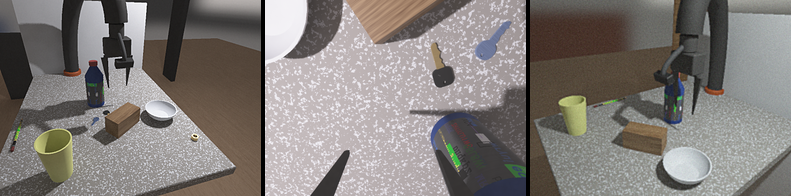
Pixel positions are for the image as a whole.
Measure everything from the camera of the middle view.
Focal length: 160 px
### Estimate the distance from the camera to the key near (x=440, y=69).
~179 mm

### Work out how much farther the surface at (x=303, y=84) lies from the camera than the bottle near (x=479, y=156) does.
~65 mm

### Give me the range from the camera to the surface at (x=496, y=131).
~206 mm

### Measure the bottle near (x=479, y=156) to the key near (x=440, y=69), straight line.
~94 mm

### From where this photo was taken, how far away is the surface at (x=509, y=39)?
~173 mm

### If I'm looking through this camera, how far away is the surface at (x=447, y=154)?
~150 mm

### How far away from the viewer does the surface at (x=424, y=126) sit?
~204 mm

